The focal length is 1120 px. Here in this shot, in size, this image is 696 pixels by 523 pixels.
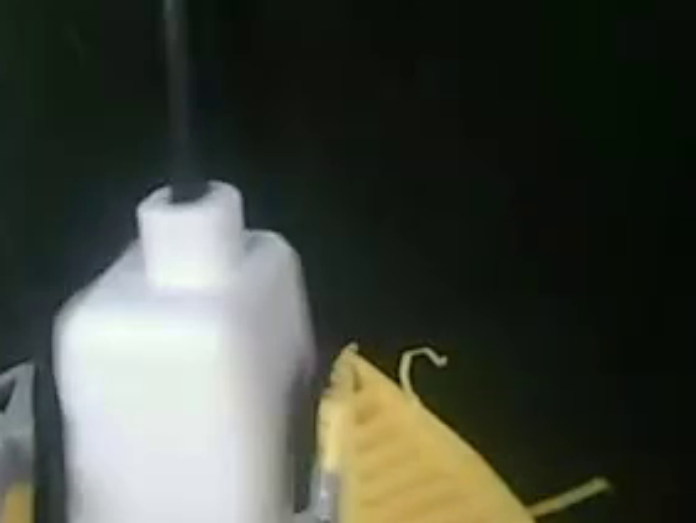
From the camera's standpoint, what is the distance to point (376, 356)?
5.56 inches

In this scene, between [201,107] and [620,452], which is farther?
[620,452]

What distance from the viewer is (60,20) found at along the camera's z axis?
0.124 meters

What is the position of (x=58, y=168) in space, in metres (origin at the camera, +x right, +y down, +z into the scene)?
(-0.034, -0.011, 0.128)

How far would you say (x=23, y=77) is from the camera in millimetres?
125

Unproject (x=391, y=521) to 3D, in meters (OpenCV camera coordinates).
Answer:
(0.004, 0.024, 0.105)

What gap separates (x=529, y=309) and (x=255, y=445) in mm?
42

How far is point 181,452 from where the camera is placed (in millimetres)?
119

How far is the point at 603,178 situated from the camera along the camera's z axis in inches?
5.49

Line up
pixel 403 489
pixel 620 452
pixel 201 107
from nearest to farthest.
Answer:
pixel 403 489 < pixel 201 107 < pixel 620 452

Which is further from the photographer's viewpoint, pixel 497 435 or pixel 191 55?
pixel 497 435

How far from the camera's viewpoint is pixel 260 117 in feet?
0.429

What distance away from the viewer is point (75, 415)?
0.391 feet

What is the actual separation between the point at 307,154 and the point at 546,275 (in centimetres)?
3.3

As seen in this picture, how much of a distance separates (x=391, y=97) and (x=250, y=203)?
20 millimetres

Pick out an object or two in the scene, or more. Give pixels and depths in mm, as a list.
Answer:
- white two-prong plug (183,506): 121 mm

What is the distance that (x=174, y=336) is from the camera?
0.114 metres
